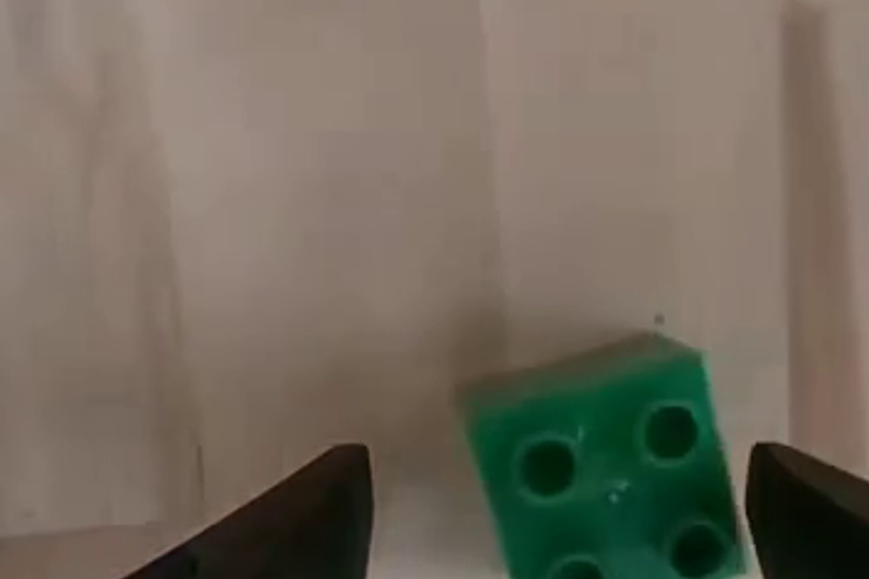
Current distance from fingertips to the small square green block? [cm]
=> Approx. 1 cm
